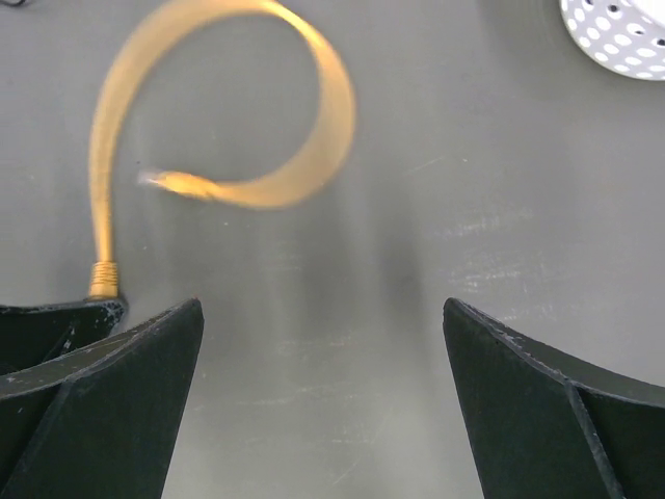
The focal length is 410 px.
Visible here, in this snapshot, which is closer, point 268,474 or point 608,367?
point 608,367

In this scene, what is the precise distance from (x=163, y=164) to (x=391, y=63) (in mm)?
155

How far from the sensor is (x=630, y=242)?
0.718 ft

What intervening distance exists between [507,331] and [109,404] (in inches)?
3.91

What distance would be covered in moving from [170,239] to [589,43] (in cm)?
26.4

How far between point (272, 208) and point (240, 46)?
105 millimetres

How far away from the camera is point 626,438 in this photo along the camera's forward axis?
5.9cm

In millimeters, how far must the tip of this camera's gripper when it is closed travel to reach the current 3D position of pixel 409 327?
102

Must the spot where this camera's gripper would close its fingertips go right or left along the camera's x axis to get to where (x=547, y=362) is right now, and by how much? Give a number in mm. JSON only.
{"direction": "right", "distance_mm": 51}

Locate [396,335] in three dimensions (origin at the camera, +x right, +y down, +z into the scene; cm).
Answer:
(3.7, 4.8, 23.7)

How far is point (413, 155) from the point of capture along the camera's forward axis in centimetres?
23.7

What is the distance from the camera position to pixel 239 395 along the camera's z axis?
25.1 cm

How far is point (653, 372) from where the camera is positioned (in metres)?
0.217

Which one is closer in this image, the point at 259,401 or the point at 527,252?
the point at 527,252

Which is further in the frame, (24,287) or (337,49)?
(24,287)

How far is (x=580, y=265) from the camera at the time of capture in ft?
0.730

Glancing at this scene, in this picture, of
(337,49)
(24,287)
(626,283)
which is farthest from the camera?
(24,287)

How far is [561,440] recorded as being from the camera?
0.246ft

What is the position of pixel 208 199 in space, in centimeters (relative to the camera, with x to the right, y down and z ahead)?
(-7.8, -3.4, 25.5)

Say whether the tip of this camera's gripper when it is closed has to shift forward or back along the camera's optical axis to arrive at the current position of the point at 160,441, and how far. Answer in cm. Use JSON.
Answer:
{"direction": "back", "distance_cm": 3.7}

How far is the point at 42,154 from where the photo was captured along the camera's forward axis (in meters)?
0.275

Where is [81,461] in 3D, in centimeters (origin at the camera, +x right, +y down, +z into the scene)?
(-4.7, 3.9, 7.6)

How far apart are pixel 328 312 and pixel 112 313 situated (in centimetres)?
13.6

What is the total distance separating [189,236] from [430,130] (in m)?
0.161

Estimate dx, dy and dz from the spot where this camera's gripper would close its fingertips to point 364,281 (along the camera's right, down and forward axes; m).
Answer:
(0.022, -0.004, 0.091)

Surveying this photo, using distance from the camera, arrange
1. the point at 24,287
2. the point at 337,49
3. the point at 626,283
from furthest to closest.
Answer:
the point at 24,287, the point at 337,49, the point at 626,283

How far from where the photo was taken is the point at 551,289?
0.225 m
